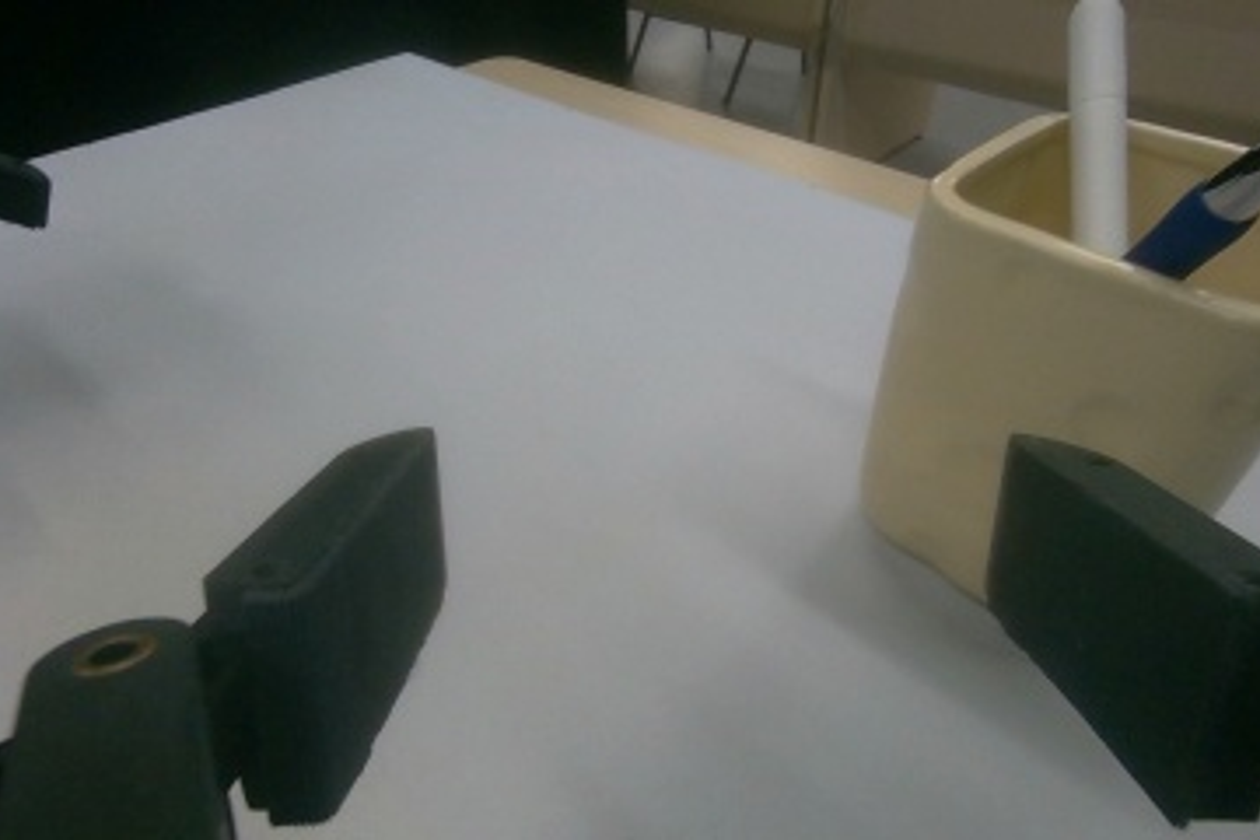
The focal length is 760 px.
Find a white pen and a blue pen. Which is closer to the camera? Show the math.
White pen: at (1107, 159), depth ≈ 19.4 cm
Blue pen: at (1223, 204), depth ≈ 13.1 cm
Compare the depths: 13.1 < 19.4
Closer: blue pen
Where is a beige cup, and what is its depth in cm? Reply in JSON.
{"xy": [1118, 358], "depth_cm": 15.2}
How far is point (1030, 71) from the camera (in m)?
1.460
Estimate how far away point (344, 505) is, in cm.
7.6
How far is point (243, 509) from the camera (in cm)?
25.1
